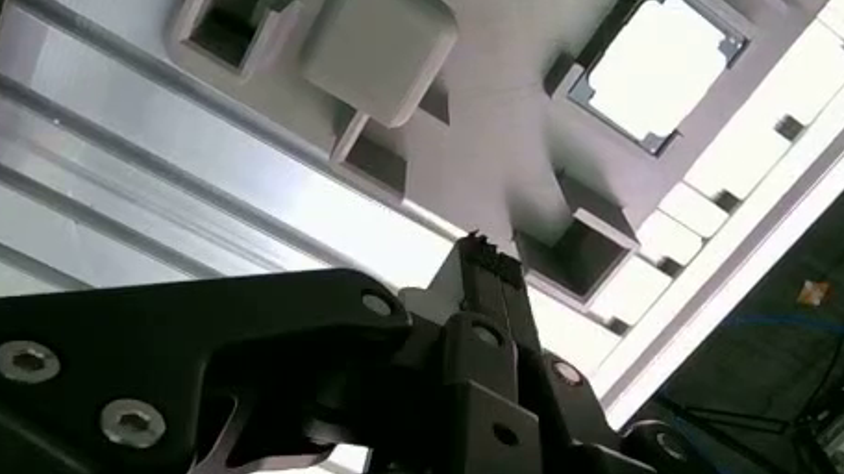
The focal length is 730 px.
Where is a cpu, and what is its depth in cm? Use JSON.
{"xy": [661, 63], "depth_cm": 28.4}
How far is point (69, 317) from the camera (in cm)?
8.6
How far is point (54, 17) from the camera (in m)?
0.295
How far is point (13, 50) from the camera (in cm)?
30.1
